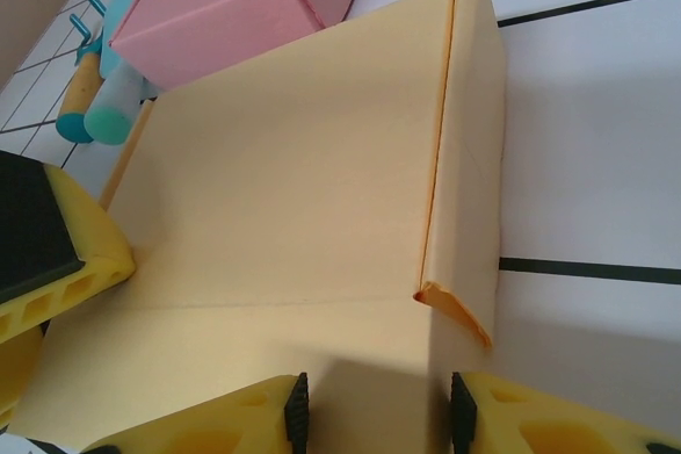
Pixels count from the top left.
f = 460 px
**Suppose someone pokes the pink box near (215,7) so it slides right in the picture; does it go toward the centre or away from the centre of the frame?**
toward the centre

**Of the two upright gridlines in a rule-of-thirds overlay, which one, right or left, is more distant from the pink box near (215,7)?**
right

